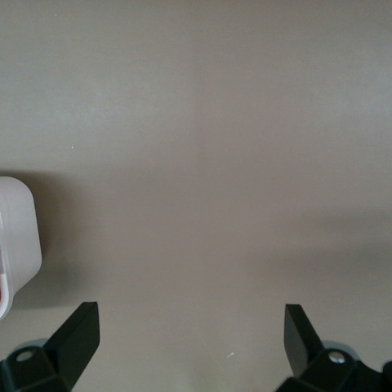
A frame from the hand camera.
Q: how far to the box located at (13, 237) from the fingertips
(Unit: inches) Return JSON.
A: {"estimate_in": 17.0}
